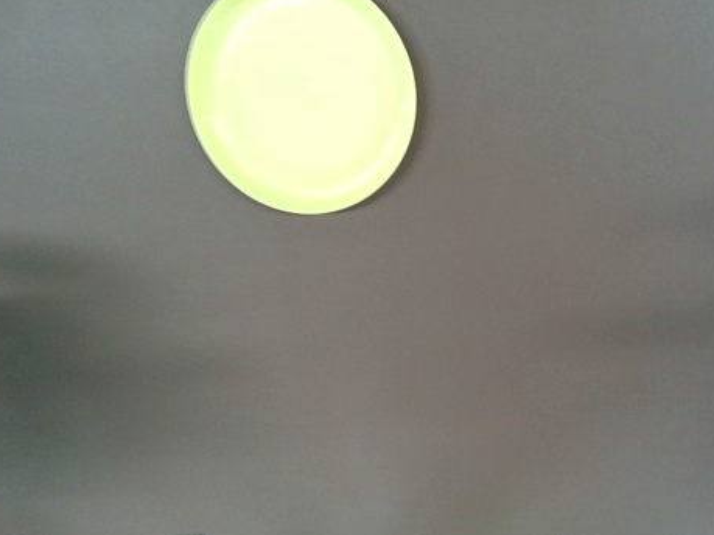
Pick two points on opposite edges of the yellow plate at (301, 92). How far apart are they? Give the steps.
True span ≈ 18.6 cm
Opposite edges: (199, 141), (402, 40)
Apparent span = √((402 − 199)² + (141 − 40)²) = 227 px
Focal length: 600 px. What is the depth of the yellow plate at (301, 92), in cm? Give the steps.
Distance = focal length × true span ÷ apparent span = 600 × 18.6 ÷ 227 = 49.2 cm
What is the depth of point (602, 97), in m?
0.489
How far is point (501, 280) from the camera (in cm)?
55.3
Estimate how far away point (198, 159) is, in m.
0.520
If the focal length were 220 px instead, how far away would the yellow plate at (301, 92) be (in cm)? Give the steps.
Distance = focal length × true span ÷ apparent span = 220 × 18.6 ÷ 227 = 18.0 cm
